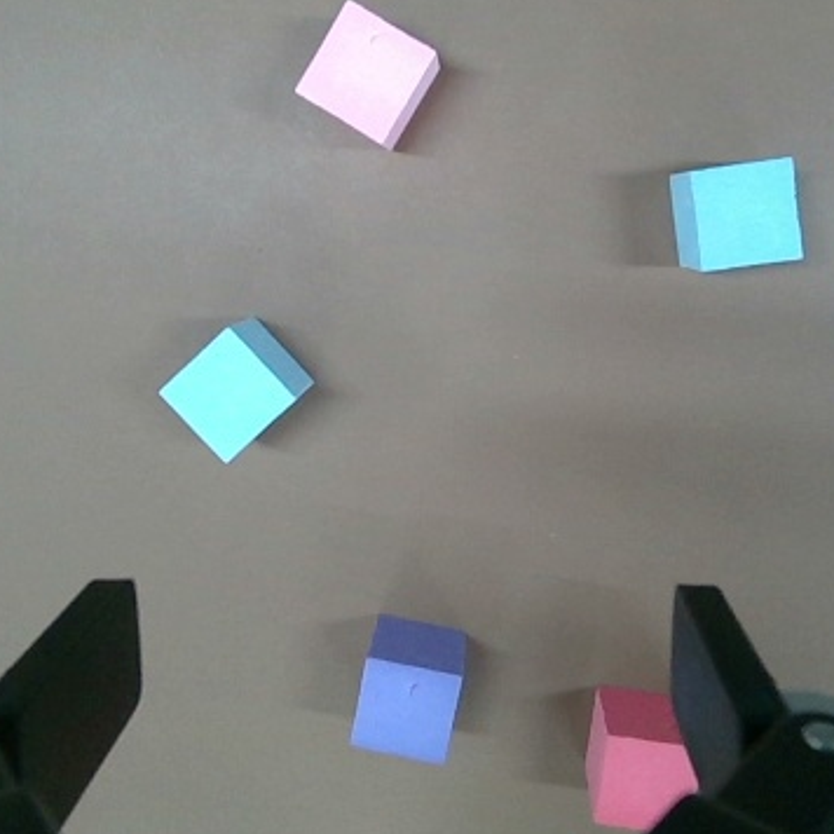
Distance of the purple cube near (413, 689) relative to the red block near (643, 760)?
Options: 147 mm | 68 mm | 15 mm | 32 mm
147 mm
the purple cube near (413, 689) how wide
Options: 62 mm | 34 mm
62 mm
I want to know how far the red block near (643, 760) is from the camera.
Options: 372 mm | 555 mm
555 mm
